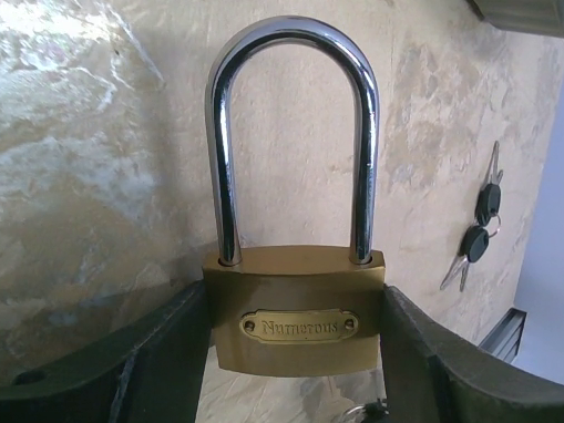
Q1. Edge to edge, how wide is the brass padlock (cm)?
A1. 4.5cm

Q2. Calculate the distance from the brass padlock near [295, 308] to the key near [490, 195]. (Unit: cm)
A2. 27.2cm

Q3. What's the z-distance of the steel shackle from the camera (cm)?
A3. 10.0cm

Q4. which is nearer, the key near [490, 195] or the brass padlock
A4. the brass padlock

